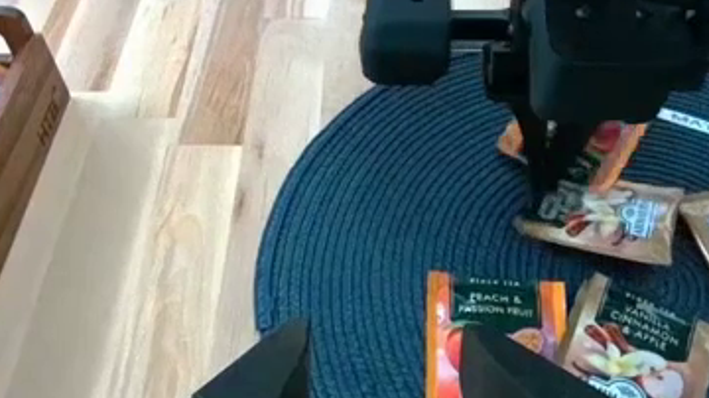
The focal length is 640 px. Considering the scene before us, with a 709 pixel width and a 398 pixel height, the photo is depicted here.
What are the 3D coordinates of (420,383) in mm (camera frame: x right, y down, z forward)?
(29, 83, 282)

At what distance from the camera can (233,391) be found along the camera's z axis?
0.07 m

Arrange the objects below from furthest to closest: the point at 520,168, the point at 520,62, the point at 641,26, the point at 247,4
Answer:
the point at 247,4
the point at 520,168
the point at 520,62
the point at 641,26

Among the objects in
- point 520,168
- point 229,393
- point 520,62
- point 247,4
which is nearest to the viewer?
point 229,393

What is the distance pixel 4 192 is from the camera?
32.7 cm

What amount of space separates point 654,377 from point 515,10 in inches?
6.83

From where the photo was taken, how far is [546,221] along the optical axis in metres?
0.33

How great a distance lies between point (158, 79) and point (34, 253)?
13.9cm

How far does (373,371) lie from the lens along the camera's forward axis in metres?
0.29

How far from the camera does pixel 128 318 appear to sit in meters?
0.30

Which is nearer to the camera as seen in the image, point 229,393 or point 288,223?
point 229,393

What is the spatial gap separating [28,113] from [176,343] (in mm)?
160

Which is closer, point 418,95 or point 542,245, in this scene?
point 542,245

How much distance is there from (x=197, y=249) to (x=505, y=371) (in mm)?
264

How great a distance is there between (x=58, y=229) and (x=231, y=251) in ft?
0.32

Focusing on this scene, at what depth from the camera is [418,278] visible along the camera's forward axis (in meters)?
0.32

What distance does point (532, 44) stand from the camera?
0.869 ft

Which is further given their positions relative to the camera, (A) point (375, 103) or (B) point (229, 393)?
(A) point (375, 103)

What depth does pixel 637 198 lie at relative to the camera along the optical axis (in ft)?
1.11

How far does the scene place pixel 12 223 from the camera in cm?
33.1

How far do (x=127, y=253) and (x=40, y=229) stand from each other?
0.173 ft

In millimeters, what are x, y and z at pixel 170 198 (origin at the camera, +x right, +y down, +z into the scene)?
(-101, 0, 349)

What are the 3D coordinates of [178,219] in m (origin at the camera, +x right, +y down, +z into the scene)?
(-0.094, 0.011, 0.340)
